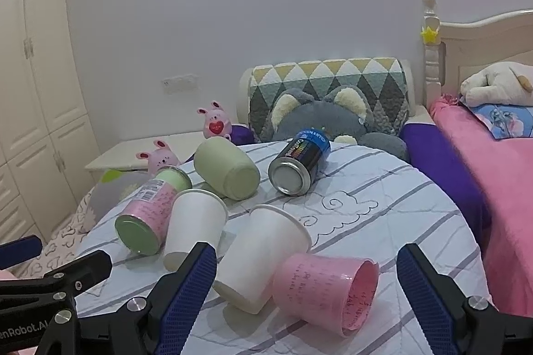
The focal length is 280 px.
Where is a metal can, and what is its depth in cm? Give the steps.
Location: (293, 171)
Endpoints: (285, 147), (316, 176)
Size in the image = √((316 - 285)² + (176 - 147)²) = 42 px
True size ≈ 6.0 cm
Depth = focal length · true size / size in the image = 280 · 6.0 / 42 = 40.0 cm
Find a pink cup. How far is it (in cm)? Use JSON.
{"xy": [329, 292], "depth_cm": 19.0}
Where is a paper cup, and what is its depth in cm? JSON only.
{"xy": [199, 216], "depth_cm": 29.1}
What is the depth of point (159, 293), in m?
0.078
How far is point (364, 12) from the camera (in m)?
1.069
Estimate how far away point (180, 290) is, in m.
0.082
